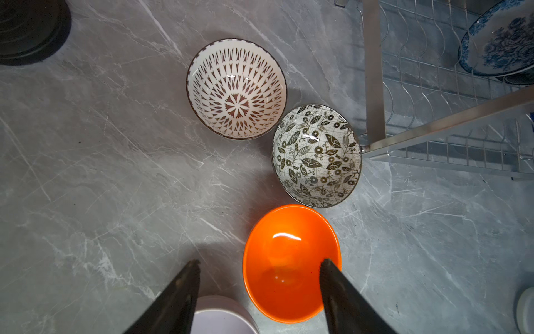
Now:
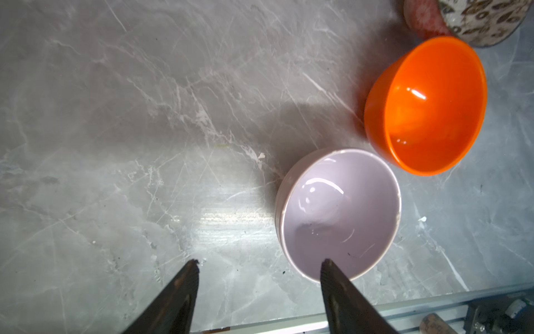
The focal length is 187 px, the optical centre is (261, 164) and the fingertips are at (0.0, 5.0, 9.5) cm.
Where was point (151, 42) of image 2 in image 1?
[70, 207]
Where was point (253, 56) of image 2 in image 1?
[156, 209]
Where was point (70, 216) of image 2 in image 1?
out of view
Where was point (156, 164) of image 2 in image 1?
[52, 311]
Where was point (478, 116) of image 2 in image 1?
[337, 253]
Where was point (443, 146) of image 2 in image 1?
[315, 284]
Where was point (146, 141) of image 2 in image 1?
[47, 290]
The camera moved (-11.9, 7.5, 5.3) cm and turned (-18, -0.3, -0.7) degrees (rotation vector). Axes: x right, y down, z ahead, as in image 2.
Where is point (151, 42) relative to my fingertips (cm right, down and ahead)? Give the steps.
Same point in image 1: (70, 207)
Lens distortion: small, but non-square pixels can throw off triangulation
Depth by eye ≈ 16.3 cm
Right of the camera ≈ -9.5 cm
Down from the camera ≈ -9.9 cm
Offset = (right, down, depth) − fingertips = (-9.5, -9.9, 16.3) − (0.0, 5.0, 9.5) = (-9.5, -14.9, 6.8) cm
Between the fingers? no
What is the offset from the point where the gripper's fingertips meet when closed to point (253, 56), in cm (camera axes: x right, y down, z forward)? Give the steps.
Same point in image 1: (156, 209)
Lens distortion: small
Corrected for the turn = (156, 209) rotated by (18, 0.3, 0.7) degrees = (160, 148)
Shift in x = 160 − 253 = -93 px
Pixels from centre = 160 − 261 = -101 px
Depth = (focal length × move right − pixels from centre × move ahead) / shift = (187 × (-11.9) − (-101) × 5.3) / (-93) = (-2225.3 − (-535.3)) / (-93) = -1690 / (-93) = 18.2 cm
Right of the camera ≈ -0.7 cm
Down from the camera ≈ -9.7 cm
Offset = (right, down, depth) − fingertips = (-0.7, -9.7, 18.2) − (0.0, 5.0, 9.5) = (-0.7, -14.7, 8.7) cm
Between the fingers? no
